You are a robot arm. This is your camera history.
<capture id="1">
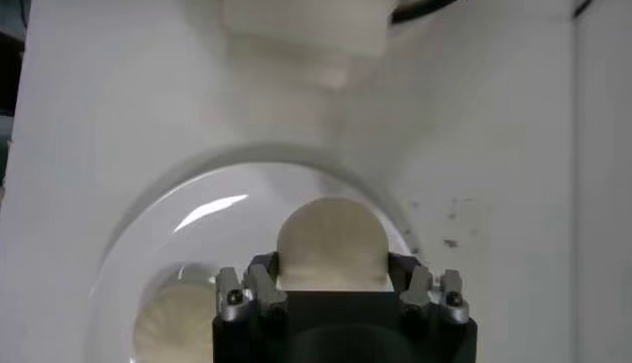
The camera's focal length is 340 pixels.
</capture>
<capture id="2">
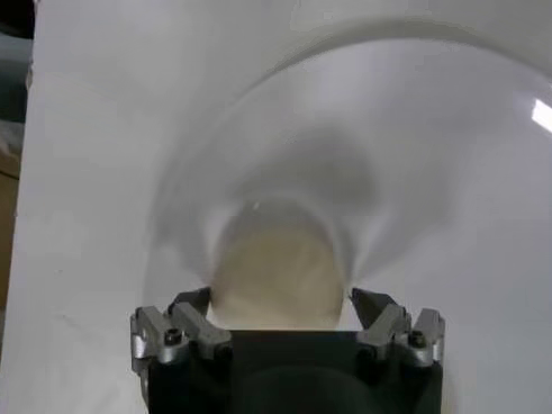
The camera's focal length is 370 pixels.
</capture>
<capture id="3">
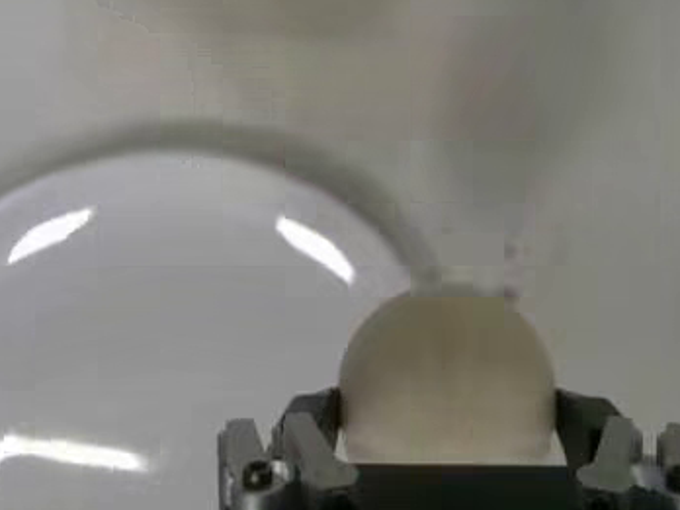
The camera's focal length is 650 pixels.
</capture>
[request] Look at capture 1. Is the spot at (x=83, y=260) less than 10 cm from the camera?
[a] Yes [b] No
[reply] b
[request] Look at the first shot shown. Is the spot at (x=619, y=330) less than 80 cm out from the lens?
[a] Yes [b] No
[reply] a
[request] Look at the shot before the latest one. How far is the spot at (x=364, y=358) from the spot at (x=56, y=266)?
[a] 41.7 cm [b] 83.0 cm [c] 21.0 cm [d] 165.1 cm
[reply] c
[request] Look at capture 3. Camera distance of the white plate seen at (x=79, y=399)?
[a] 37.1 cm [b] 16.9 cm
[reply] a
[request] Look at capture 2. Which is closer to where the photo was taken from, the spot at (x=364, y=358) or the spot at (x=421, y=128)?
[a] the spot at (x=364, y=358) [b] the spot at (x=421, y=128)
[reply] a
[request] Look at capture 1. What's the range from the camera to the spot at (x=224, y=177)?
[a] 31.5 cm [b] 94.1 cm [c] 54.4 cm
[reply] a
